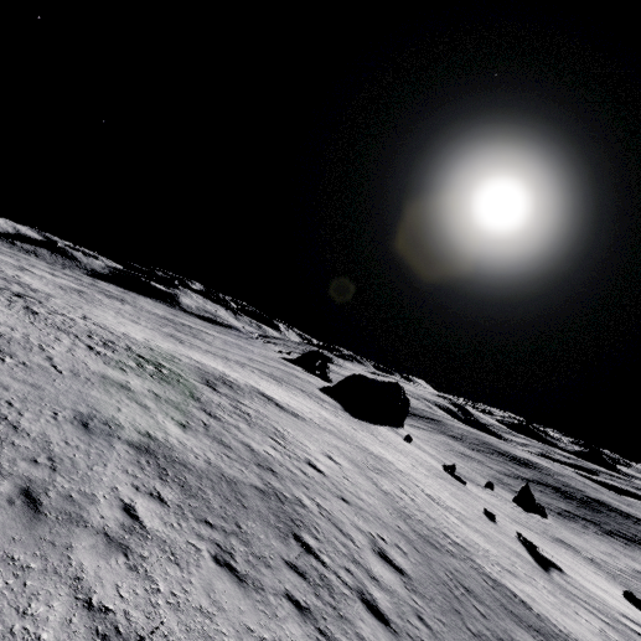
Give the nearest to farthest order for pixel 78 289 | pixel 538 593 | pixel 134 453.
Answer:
1. pixel 134 453
2. pixel 538 593
3. pixel 78 289

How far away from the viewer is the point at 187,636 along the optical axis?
627 centimetres

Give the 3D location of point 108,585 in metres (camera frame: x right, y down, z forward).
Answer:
(-3.42, 4.27, 6.27)

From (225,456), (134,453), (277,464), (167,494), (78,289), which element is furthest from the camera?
(78,289)

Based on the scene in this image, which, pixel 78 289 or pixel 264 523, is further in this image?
pixel 78 289

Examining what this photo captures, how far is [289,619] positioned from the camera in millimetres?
8081

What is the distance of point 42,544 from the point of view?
6.31 meters

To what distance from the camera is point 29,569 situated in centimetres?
576

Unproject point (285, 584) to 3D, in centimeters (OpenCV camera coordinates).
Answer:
(-82, 599, 905)

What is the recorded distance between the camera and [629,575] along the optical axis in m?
48.5

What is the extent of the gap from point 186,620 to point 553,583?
24553 mm

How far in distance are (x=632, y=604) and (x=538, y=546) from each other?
845 centimetres

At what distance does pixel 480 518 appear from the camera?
98.4ft

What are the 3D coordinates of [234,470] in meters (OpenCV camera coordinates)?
(-2.86, 4.96, 13.02)

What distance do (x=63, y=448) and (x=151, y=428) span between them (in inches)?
152

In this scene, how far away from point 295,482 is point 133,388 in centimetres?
775

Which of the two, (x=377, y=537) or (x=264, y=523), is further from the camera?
(x=377, y=537)

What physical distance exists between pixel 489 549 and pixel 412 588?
1180cm

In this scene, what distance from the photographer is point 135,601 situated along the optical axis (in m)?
6.29

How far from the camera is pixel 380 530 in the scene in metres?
14.9

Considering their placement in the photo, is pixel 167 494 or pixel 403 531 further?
pixel 403 531

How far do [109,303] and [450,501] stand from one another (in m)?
58.9

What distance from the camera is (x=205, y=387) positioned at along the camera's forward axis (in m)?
22.5
